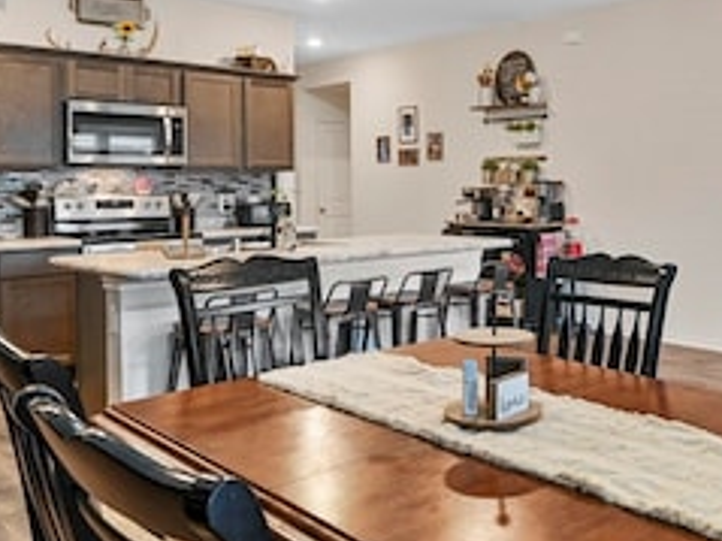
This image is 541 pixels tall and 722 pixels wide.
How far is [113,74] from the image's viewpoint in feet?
18.4

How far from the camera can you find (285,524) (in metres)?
1.24

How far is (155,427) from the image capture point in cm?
176

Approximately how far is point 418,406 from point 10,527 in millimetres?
2109

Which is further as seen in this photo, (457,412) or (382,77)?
(382,77)

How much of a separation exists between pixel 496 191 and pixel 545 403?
4946 mm

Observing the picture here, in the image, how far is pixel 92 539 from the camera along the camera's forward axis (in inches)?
37.9

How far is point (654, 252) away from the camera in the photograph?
18.1ft

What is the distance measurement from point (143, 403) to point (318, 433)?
1.70ft

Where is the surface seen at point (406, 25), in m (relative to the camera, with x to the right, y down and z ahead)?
(0.42, -2.14, 6.87)

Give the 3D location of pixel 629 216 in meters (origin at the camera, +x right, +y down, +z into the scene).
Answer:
(2.01, -0.40, 5.64)

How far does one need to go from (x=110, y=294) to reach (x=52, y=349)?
1993mm

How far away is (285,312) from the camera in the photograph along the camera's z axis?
2.71 metres

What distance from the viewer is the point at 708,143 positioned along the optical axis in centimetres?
504

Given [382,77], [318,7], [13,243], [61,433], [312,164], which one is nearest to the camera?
[61,433]

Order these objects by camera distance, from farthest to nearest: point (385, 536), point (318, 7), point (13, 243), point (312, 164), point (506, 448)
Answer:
point (312, 164)
point (318, 7)
point (13, 243)
point (506, 448)
point (385, 536)

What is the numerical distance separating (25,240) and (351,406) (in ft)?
13.6

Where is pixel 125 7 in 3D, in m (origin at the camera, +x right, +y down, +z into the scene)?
(-1.51, -1.80, 5.77)

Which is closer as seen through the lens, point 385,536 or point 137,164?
point 385,536

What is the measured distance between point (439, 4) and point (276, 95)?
1.41 m

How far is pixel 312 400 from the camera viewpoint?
6.08ft

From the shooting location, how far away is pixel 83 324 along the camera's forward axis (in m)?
3.83
